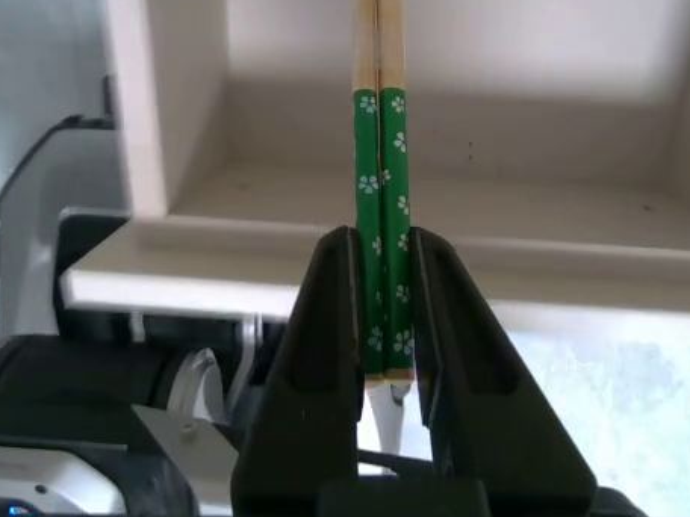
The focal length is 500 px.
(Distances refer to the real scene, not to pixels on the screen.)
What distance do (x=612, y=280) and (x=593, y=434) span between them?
2.371 ft

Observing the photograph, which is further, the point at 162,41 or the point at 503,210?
the point at 503,210

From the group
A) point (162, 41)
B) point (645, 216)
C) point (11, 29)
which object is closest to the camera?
point (162, 41)

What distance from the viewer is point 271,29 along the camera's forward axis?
330 mm

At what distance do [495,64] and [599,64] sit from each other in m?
0.070

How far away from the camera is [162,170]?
228mm

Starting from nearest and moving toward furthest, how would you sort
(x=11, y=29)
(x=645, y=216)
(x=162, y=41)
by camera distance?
(x=162, y=41) < (x=645, y=216) < (x=11, y=29)

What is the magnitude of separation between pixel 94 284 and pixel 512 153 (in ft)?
0.956

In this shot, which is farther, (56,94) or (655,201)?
(56,94)

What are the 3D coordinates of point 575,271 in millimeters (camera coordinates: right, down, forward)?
(120, 7, 257)

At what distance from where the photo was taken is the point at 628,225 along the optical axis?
286mm

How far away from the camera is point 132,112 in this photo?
8.32 inches

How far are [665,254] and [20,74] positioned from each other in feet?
2.656

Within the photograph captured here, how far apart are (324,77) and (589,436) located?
0.797 meters

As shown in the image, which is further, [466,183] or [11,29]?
[11,29]

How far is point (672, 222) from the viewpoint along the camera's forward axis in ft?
0.959

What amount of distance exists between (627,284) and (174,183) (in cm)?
23.4

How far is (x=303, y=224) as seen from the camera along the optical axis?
0.835ft

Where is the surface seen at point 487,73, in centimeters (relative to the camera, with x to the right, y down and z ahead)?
(9.9, -12.8, 33.9)

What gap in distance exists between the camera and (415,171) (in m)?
0.375

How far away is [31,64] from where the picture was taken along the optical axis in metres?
0.686

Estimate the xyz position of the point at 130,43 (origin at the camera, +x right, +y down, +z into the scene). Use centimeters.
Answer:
(-8.7, -8.8, 19.9)

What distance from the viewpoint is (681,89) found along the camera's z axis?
33.1 cm
